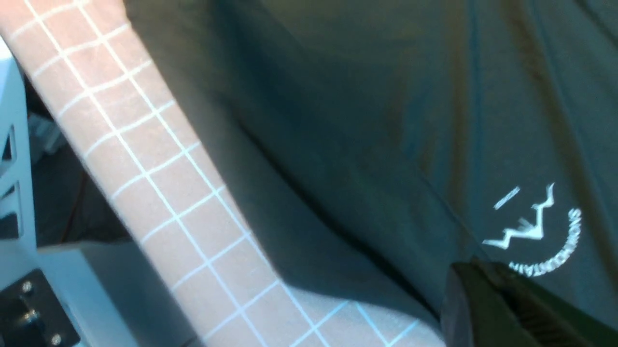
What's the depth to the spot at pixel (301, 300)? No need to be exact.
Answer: Approx. 36cm
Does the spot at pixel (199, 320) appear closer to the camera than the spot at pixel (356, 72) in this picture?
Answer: Yep
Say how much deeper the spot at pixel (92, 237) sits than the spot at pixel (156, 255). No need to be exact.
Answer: Approx. 77cm
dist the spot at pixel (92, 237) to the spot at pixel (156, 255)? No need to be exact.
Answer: Approx. 90cm
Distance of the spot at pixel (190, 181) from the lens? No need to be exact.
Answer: Approx. 39cm
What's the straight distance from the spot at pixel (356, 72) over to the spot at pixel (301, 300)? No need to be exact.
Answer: Approx. 22cm
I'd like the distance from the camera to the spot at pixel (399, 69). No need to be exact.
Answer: Approx. 42cm
